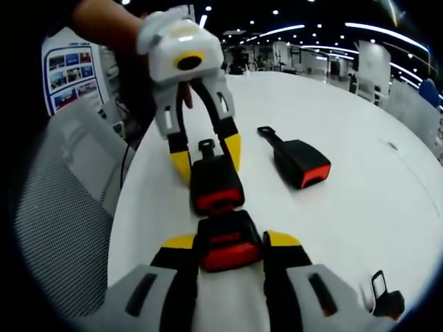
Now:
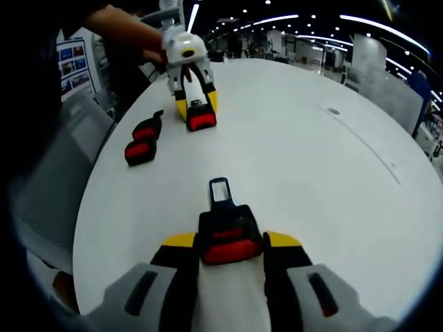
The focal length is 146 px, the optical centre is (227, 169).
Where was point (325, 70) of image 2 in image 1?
[331, 79]
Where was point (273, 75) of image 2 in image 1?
[313, 94]
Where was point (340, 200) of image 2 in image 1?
out of view
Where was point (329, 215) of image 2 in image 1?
out of view
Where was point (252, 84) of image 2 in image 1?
[306, 106]
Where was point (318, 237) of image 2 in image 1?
out of view
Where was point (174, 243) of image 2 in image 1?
on the gripper
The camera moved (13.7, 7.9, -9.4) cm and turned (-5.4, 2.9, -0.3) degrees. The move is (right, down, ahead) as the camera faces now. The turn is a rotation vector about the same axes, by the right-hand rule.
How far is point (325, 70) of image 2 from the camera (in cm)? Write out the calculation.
Same point in image 1: (331, 79)
Lens distortion: too large to triangulate
Depth ≈ 355.4 cm
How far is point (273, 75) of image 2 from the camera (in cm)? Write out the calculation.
Same point in image 1: (313, 94)
Lens distortion: too large to triangulate
Depth ≈ 57.6 cm
